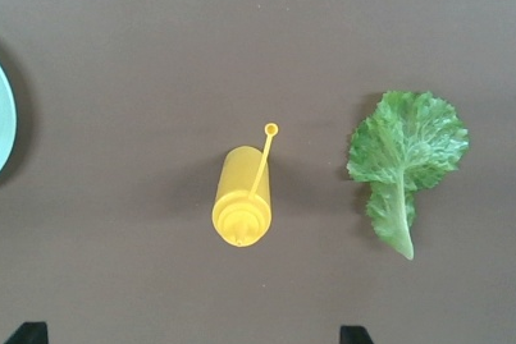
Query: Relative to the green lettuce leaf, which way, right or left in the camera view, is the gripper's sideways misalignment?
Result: left
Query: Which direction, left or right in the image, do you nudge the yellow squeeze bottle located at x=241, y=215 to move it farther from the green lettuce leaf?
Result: left
